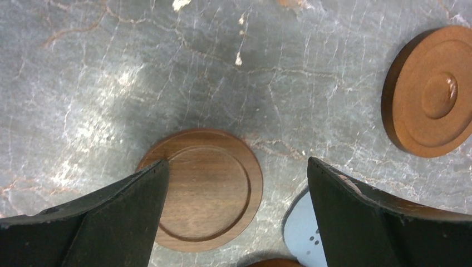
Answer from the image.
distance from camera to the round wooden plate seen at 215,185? About 16.5 centimeters.
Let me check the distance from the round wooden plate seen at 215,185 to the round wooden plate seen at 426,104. About 18.7 centimeters.
